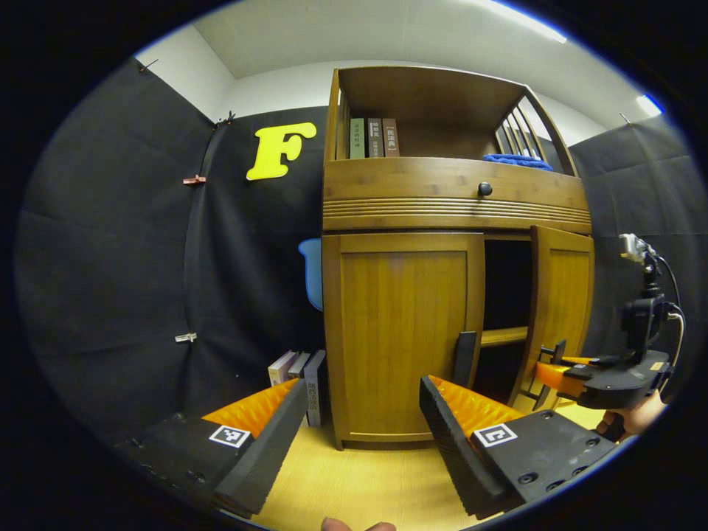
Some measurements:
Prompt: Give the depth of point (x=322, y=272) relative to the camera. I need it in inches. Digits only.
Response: 15.5

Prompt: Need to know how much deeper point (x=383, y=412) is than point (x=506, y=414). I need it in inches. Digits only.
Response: 12.7

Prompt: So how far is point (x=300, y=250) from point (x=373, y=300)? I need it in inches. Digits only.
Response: 20.2

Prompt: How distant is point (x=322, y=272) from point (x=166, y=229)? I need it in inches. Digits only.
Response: 29.3

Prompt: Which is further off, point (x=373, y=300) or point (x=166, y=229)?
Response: point (x=166, y=229)

